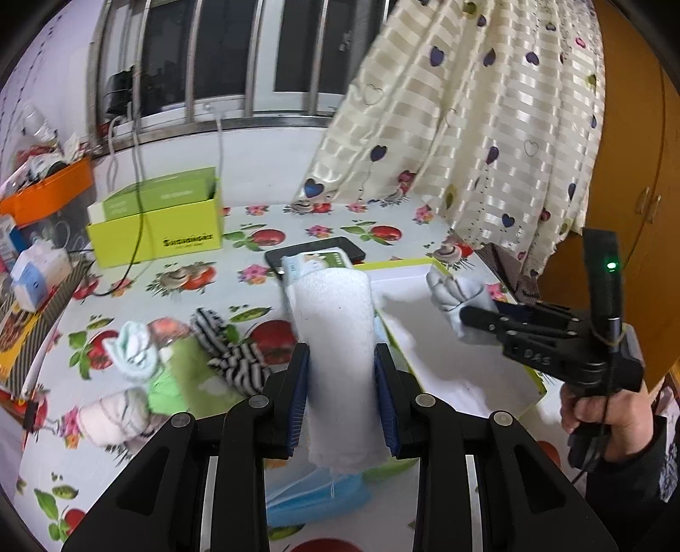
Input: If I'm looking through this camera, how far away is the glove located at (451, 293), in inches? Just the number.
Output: 8.8
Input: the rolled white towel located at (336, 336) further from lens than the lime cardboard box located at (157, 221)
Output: No.
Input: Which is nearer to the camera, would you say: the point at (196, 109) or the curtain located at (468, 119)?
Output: point at (196, 109)
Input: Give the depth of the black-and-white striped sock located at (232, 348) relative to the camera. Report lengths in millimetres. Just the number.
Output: 228
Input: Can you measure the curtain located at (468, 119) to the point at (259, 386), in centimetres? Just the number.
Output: 72.3
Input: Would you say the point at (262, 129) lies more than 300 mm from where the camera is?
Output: Yes.
